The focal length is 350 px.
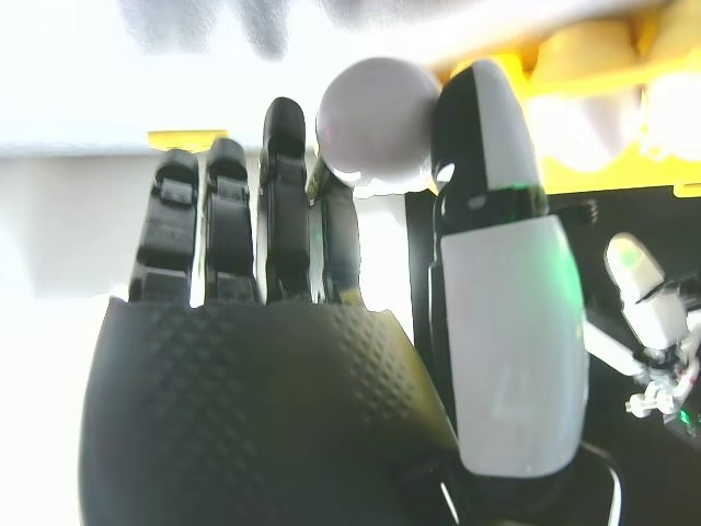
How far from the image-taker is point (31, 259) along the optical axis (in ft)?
0.90

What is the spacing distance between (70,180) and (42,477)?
256 millimetres

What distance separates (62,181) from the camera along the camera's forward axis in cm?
28.1

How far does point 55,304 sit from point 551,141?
14.92 inches

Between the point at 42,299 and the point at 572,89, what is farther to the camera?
the point at 42,299

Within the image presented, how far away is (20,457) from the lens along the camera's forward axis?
0.903 feet

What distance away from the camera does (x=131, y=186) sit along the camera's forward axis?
0.32 meters

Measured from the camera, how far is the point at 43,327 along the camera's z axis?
0.28 metres

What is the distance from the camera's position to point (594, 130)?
0.13 metres

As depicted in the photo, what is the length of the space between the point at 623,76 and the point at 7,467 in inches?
18.68

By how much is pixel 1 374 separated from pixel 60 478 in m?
0.10

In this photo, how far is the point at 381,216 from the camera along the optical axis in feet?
1.65

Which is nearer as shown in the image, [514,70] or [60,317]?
[514,70]

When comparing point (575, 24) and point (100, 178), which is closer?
point (575, 24)

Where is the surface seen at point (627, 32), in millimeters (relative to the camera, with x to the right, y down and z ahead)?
(109, -96, 131)

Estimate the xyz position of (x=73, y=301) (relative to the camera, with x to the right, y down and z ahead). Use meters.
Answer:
(-0.246, 0.025, 0.296)

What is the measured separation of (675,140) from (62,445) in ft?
1.52

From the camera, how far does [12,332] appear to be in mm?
271

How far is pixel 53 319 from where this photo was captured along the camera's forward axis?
28.8 centimetres

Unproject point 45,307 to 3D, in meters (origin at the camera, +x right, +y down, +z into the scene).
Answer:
(-0.262, 0.029, 0.283)

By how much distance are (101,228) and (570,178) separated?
1.292 ft
